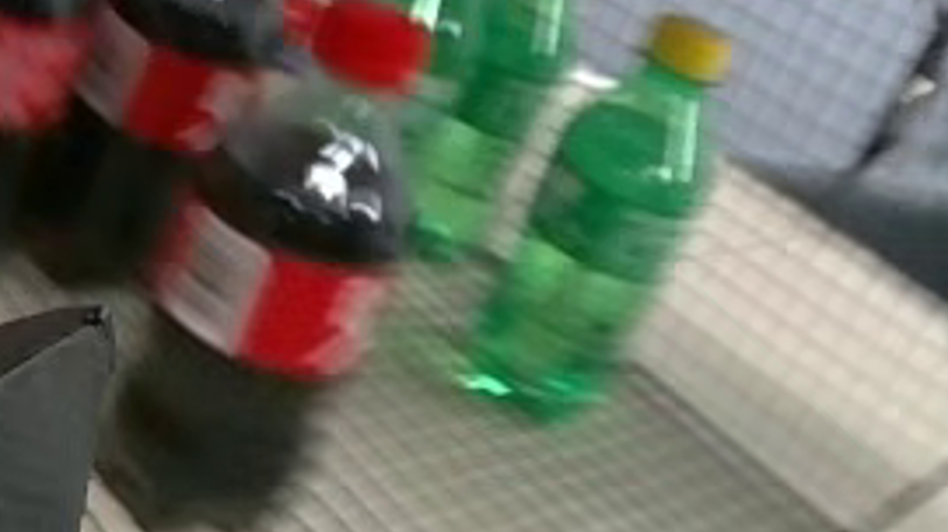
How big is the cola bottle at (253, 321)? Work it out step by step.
True size ≈ 15.6 cm
Opposite edges: (171, 528), (380, 5)
Size in pixels = √((380 − 171)² + (528 − 5)²) = 563 px
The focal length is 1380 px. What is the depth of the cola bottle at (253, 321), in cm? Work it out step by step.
Depth = focal length × true size / size in pixels = 1380 × 15.6 / 563 = 38.2 cm
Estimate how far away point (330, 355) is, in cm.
37.2
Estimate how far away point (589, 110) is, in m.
0.48
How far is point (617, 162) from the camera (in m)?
0.48
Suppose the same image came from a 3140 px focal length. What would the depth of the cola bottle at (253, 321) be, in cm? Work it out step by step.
Depth = focal length × true size / size in pixels = 3140 × 15.6 / 563 = 87.0 cm
